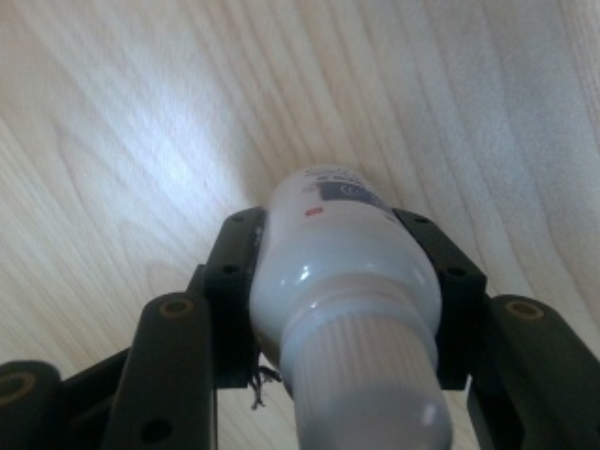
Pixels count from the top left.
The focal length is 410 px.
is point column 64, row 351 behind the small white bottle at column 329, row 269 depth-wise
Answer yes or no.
Yes.
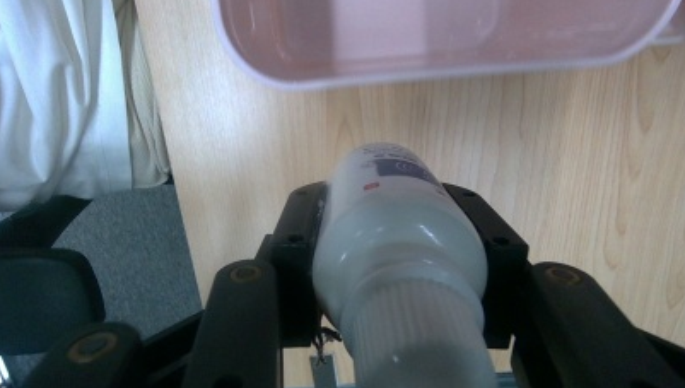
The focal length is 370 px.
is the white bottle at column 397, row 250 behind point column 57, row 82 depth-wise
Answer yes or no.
No.
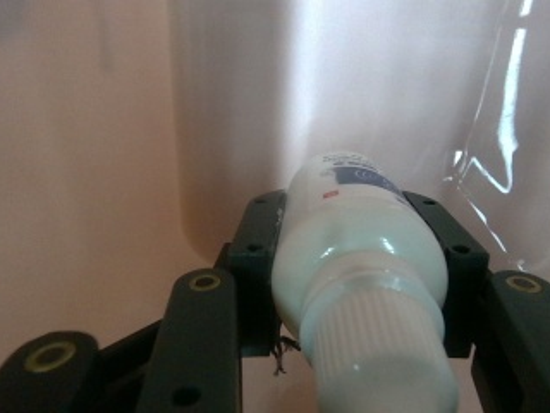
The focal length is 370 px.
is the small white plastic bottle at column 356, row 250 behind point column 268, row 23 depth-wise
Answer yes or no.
No.
